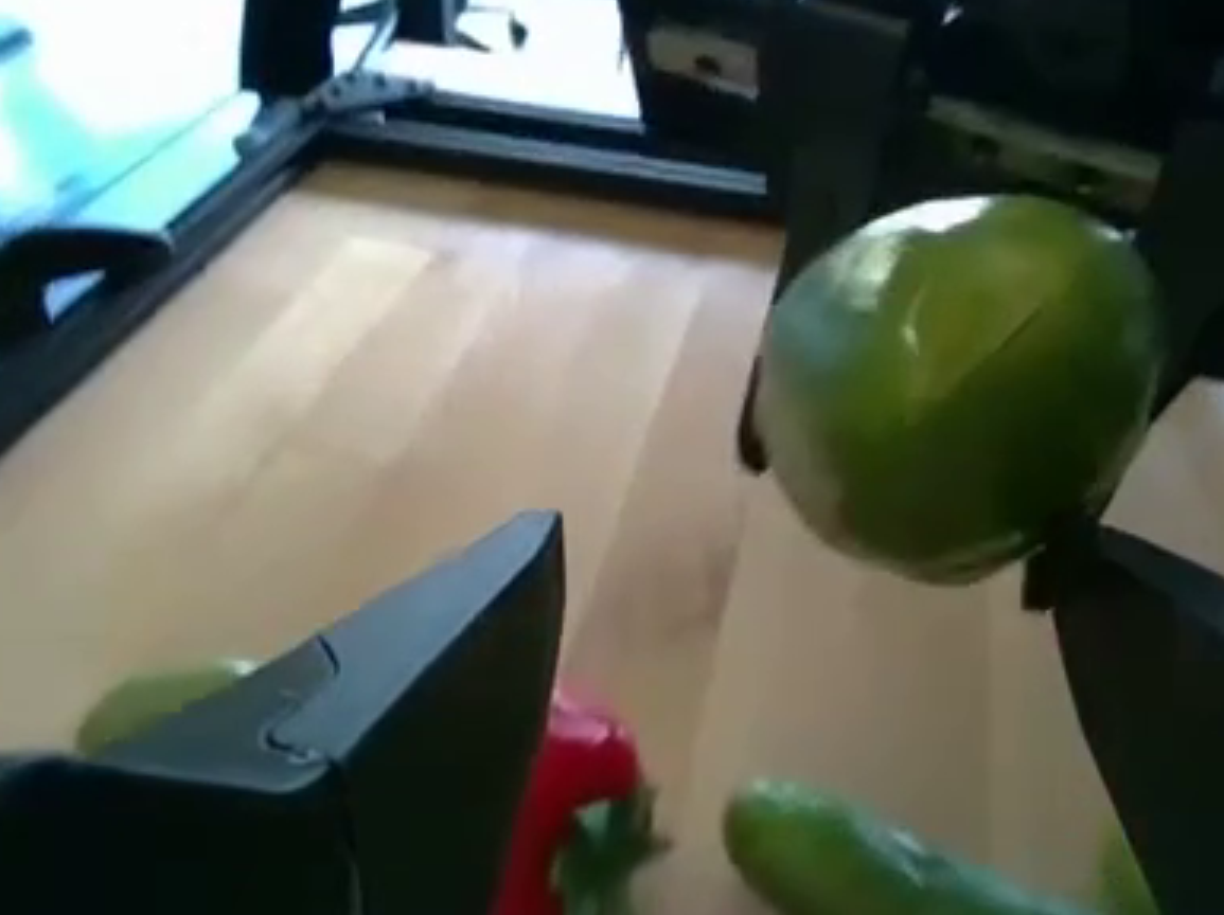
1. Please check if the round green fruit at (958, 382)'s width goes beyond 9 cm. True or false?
false
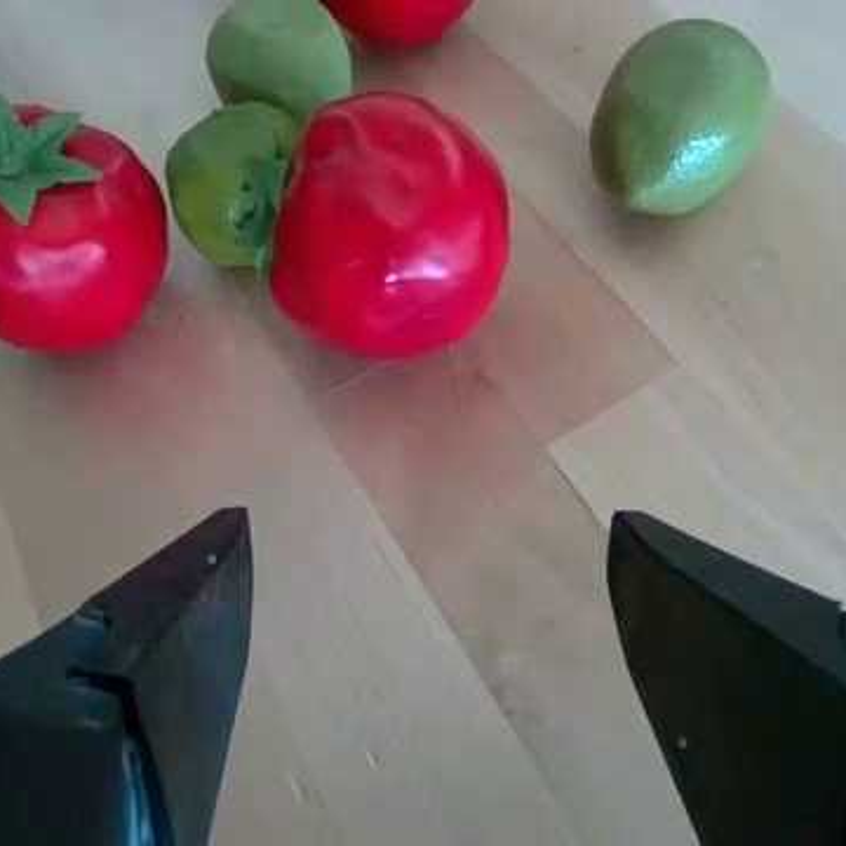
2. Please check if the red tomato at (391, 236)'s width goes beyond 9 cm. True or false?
false
